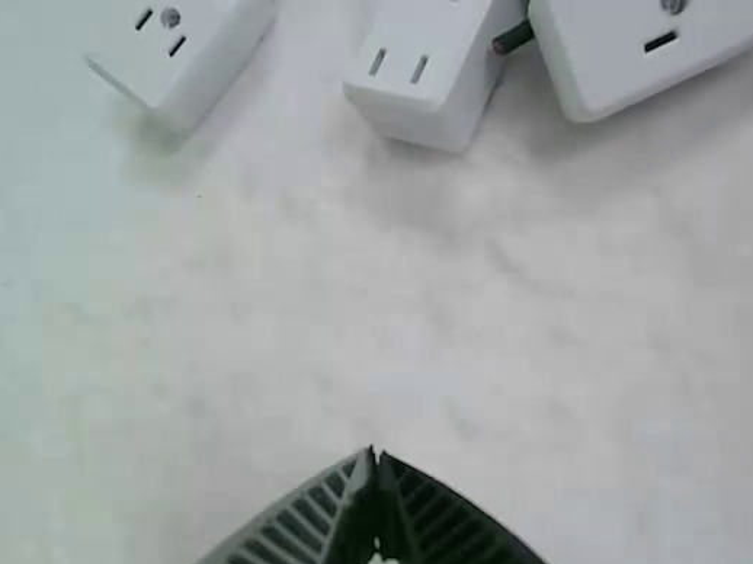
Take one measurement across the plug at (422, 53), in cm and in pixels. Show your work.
Real size ≈ 3.0 cm
Opposite edges: (370, 31), (493, 85)
Size in pixels = √((493 − 370)² + (85 − 31)²) = 134 px
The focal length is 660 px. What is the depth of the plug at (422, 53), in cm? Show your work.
Distance = focal length × real size / size in pixels = 660 × 3.0 / 134 = 14.8 cm
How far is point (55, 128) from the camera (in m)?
0.231
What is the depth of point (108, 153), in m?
0.216
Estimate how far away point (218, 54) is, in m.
0.181
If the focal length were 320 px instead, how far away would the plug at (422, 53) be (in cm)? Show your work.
Distance = focal length × real size / size in pixels = 320 × 3.0 / 134 = 7.2 cm
